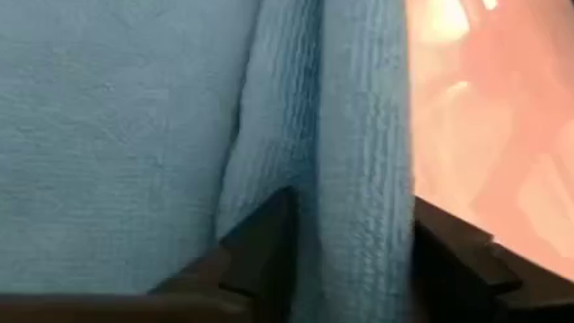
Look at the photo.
What depth does the camera see the point at 376,288 at? Answer: Maybe 7.8 cm.
Please report the distance between the lens and the point at 357,97. Answer: The depth is 8.4 cm.
The point at 292,221 and the point at 124,279: distance? Answer: About 4.4 cm.
Please give distance of the point at 265,106 from the point at 308,211. Answer: Approximately 2.8 cm.
How far is the point at 308,211 from where the picture was taken? Answer: It's 10.0 cm away.
